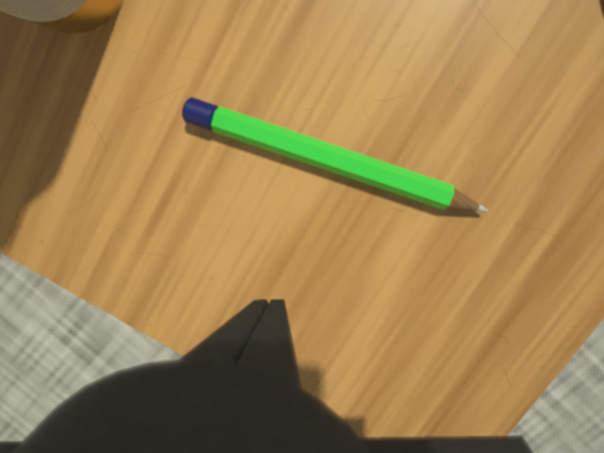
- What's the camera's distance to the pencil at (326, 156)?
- 13.6 cm
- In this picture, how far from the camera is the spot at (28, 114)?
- 15.2 cm
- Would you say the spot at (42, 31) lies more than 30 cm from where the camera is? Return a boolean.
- False
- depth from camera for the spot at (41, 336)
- 17.2 cm
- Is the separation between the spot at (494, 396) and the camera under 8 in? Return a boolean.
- True
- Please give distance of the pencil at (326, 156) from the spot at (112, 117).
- 7.6 cm
